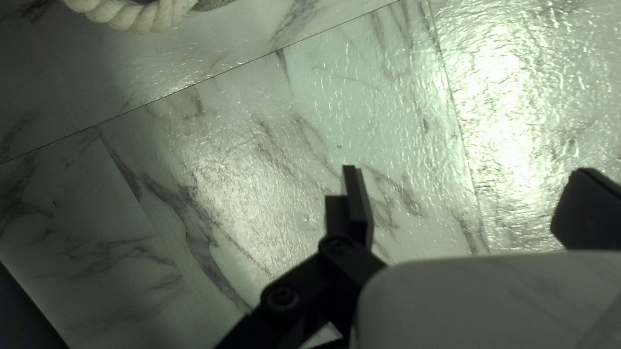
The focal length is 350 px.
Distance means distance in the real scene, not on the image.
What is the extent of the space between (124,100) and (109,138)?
38 mm

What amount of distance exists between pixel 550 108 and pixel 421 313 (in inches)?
13.07

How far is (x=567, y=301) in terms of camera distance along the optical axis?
6.7 centimetres

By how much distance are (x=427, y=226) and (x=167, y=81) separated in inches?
10.97

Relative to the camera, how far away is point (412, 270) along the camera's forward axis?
0.075 meters

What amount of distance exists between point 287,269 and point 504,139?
9.69 inches

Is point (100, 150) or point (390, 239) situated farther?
point (390, 239)

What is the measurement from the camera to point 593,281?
0.071 meters

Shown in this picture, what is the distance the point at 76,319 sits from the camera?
36.9cm

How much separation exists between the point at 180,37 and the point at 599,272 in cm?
30.5

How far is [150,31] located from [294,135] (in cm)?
14.0

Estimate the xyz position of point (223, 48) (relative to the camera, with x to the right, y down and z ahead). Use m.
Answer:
(-0.073, -0.112, 0.290)

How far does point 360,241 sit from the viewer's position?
110 millimetres

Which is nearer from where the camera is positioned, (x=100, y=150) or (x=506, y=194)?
(x=100, y=150)

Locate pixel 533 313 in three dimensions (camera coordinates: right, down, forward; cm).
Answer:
(4.1, 2.4, 6.5)

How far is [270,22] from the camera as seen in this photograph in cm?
28.5

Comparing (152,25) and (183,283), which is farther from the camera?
(183,283)

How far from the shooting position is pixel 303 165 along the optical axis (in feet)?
1.071

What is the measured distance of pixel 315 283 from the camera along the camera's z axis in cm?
9.7

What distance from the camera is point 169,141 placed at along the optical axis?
31.3cm

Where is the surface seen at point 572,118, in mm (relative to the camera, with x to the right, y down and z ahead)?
(241, -59, 321)

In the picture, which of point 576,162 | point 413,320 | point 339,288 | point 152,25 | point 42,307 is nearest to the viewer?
point 413,320

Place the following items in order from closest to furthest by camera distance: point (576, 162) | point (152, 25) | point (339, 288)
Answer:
point (339, 288)
point (152, 25)
point (576, 162)
